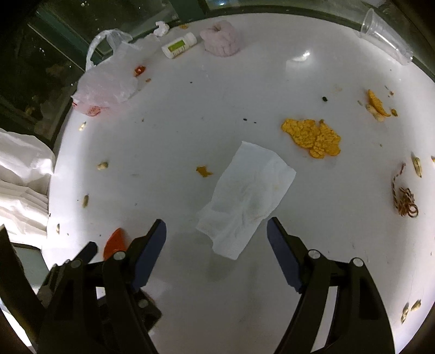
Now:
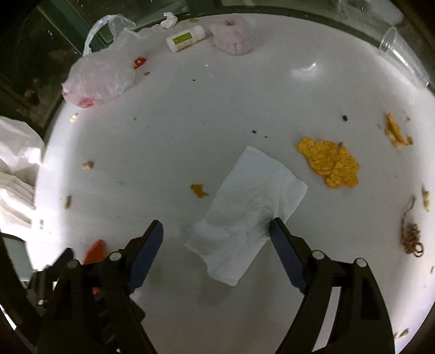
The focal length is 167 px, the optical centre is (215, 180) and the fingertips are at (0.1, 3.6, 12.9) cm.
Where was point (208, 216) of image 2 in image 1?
[211, 203]
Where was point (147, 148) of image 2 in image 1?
[156, 143]
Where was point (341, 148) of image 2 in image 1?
[322, 124]
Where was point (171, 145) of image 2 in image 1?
[176, 139]
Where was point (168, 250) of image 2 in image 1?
[180, 230]
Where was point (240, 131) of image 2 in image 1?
[233, 121]
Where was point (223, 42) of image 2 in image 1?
[213, 46]
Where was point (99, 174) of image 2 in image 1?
[113, 172]
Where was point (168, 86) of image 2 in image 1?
[169, 90]
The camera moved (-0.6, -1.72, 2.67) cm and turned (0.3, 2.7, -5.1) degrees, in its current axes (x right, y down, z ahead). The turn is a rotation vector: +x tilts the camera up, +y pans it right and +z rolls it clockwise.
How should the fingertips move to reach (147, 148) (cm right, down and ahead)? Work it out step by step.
Match in image 1: (156, 143)
Lens distortion: small
Corrected for the turn = (156, 143) rotated by (-0.3, -2.7, 5.1) degrees = (151, 138)
Shift in y = 138 − 148 = -10 px
Pixels from centre = 138 − 180 = -42 px
Depth = (focal length × move down − pixels from centre × move ahead) / shift = (167 × (-1.72) − (-42) × 2.67) / (-10) = (-287.24 − (-112.14)) / (-10) = -175.1 / (-10) = 17.5 cm
Right of the camera ≈ -7.7 cm
Down from the camera ≈ -3.6 cm
Offset = (right, down, depth) − fingertips = (-7.7, -3.6, 17.5) − (0.1, 3.6, 12.9) = (-7.8, -7.2, 4.6) cm
Between the fingers? no
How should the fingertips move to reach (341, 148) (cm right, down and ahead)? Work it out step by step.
Match in image 1: (322, 124)
Lens distortion: too large to triangulate
Estimated depth ≈ 11.7 cm
Right of the camera ≈ 11.4 cm
Down from the camera ≈ -2.9 cm
Offset = (right, down, depth) − fingertips = (11.4, -2.9, 11.7) − (0.1, 3.6, 12.9) = (11.3, -6.5, -1.2) cm
Between the fingers? no
